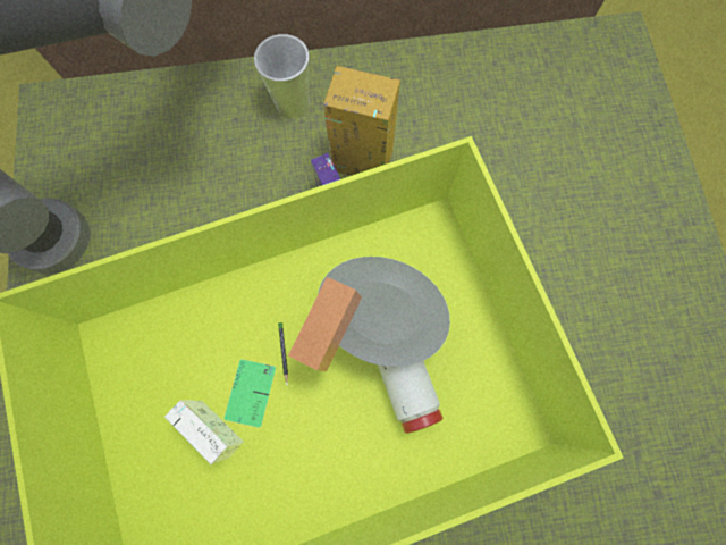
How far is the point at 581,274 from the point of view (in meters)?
0.74

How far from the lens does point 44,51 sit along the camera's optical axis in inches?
36.25

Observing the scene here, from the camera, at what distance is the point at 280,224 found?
639 millimetres

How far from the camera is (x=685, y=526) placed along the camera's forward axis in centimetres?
64.3

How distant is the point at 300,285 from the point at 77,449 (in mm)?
354

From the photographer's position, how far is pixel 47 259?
2.335 ft

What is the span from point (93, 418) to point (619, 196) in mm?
846

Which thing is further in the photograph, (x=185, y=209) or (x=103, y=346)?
(x=185, y=209)

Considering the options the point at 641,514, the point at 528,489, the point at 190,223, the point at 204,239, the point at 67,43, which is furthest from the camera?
the point at 67,43

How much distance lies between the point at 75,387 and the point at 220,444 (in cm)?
23.0

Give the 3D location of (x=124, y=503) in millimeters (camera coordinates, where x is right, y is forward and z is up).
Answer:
(-320, 653, -309)

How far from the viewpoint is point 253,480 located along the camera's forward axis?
2.164 feet

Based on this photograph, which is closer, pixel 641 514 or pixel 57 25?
pixel 57 25

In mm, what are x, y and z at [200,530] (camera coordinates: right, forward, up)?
(-215, 644, -341)

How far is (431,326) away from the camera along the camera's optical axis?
2.170 feet

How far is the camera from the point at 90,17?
1.455 ft

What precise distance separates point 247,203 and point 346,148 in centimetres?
18.7

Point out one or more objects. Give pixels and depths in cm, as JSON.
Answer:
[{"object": "block", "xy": [326, 325], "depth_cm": 56.7}, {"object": "card", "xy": [250, 393], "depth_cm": 68.9}, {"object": "box", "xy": [361, 119], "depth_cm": 61.9}, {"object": "cup", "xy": [285, 64], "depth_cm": 76.7}]
